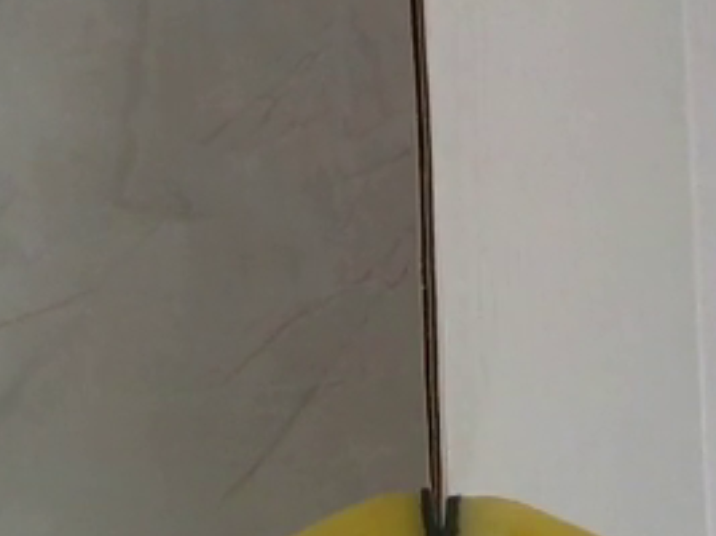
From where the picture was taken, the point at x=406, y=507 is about 8.8 centimeters away.
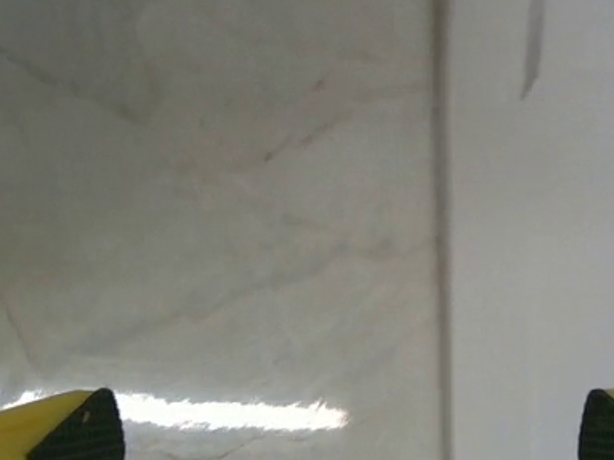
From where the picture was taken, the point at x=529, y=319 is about 16.9 centimeters away.
